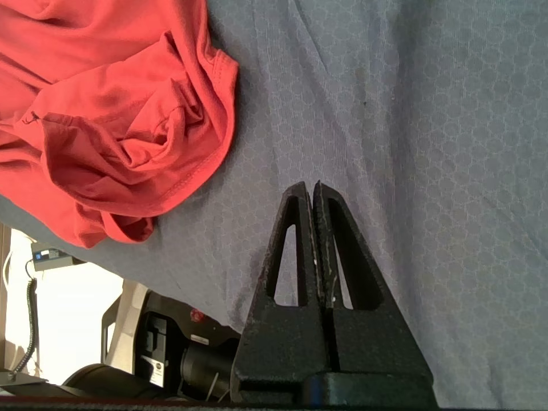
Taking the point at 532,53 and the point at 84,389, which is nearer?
the point at 532,53

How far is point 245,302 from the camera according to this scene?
10.09 inches

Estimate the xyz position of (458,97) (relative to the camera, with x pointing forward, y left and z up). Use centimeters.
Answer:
(17.8, -9.1, 5.3)

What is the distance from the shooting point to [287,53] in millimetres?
210

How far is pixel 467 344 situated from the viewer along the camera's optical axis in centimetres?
18.7

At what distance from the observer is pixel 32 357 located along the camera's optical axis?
4.281 feet

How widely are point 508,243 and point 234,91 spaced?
0.175 m

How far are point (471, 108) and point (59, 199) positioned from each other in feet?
0.965

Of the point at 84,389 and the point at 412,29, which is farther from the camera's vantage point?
the point at 84,389

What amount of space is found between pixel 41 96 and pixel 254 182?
0.619ft

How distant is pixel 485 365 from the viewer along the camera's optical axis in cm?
18.5

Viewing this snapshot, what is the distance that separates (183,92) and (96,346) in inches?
45.26

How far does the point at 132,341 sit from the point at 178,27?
690 mm

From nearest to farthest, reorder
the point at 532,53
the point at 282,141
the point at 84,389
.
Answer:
the point at 532,53 < the point at 282,141 < the point at 84,389

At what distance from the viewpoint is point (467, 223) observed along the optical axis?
18.1 centimetres

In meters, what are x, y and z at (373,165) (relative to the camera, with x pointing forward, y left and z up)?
(0.196, -0.053, 0.022)

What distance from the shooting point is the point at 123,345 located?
759 mm

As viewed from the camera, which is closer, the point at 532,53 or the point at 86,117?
the point at 532,53

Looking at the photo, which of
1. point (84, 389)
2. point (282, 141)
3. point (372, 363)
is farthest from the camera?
point (84, 389)

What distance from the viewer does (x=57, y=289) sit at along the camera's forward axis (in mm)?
1194

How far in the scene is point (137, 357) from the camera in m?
0.765

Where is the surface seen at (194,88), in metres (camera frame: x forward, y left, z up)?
(0.230, 0.050, 0.074)

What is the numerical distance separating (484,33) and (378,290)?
15.2cm
